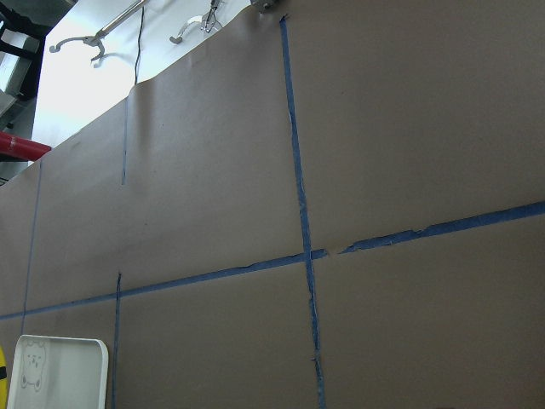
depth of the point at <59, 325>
approx. 0.794 meters
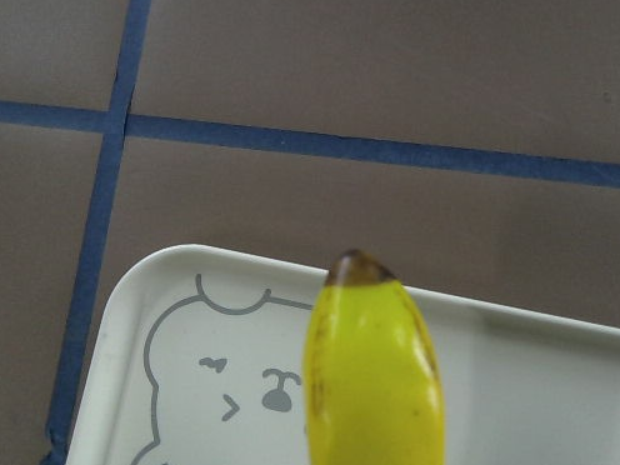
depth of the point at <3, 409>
approx. 0.244 meters
